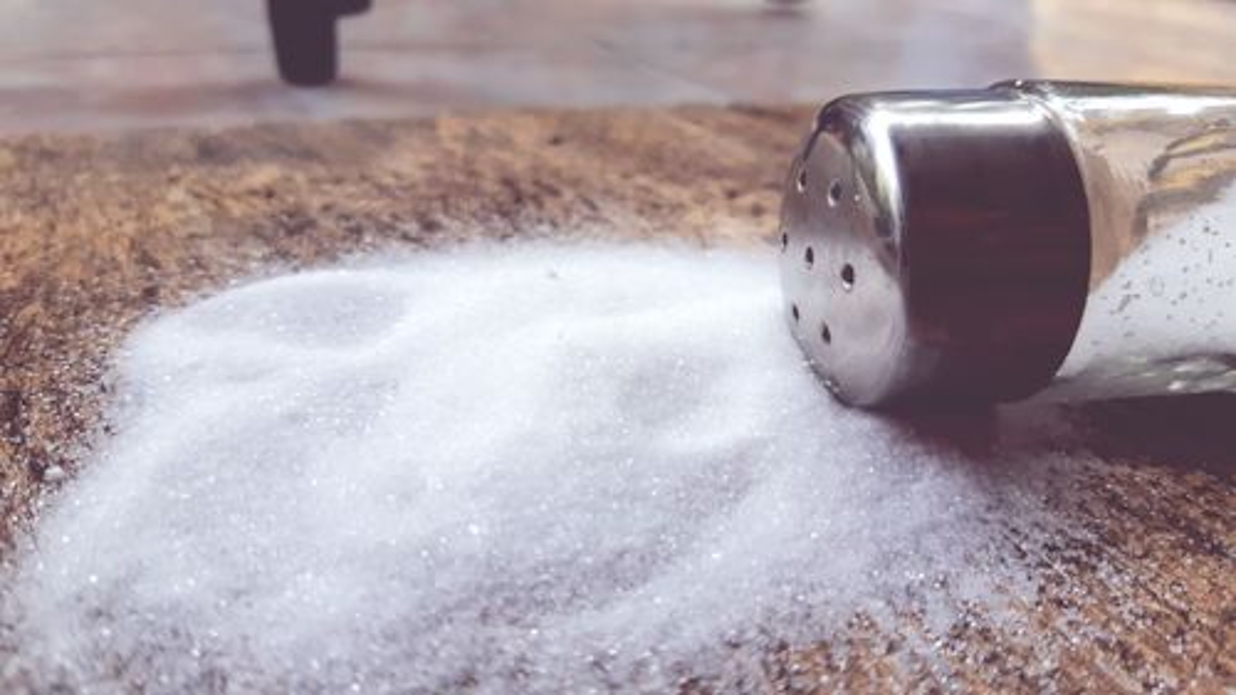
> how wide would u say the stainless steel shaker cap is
4.1 cm
